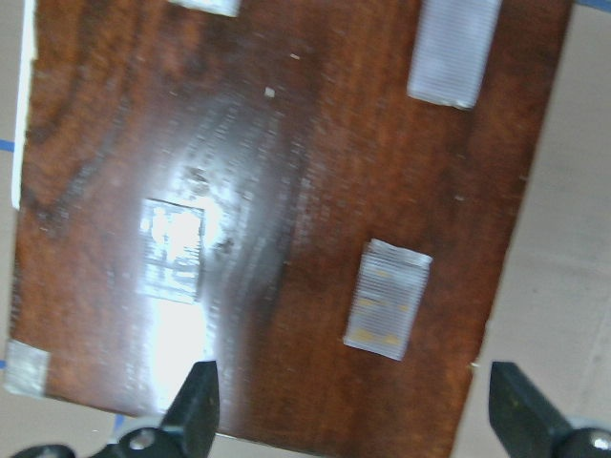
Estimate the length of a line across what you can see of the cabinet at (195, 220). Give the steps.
Physical size ≈ 25.6 cm
Opposite edges: (19, 215), (513, 230)
Size in the image = √((513 − 19)² + (230 − 215)²) = 494 px
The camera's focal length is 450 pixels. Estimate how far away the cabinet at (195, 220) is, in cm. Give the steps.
Depth = focal length × physical size / size in the image = 450 × 25.6 / 494 = 23.3 cm
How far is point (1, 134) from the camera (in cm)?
42.4
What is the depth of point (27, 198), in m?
0.229
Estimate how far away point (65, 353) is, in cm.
24.4
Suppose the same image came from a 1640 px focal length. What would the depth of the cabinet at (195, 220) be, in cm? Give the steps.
Depth = focal length × physical size / size in the image = 1640 × 25.6 / 494 = 85.0 cm
